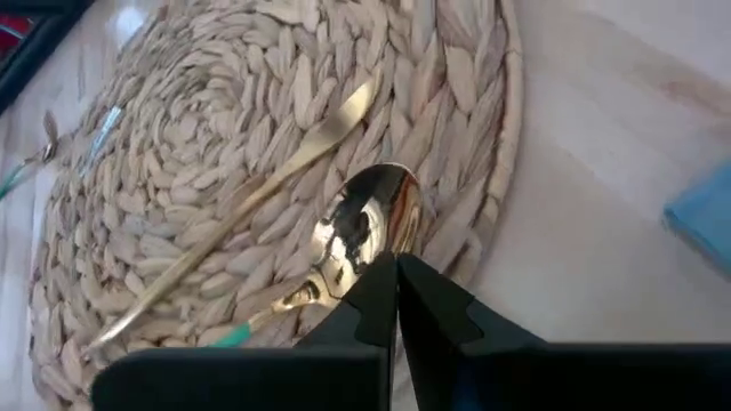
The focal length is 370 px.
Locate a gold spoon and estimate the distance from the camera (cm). <363, 226>, 13 centimetres
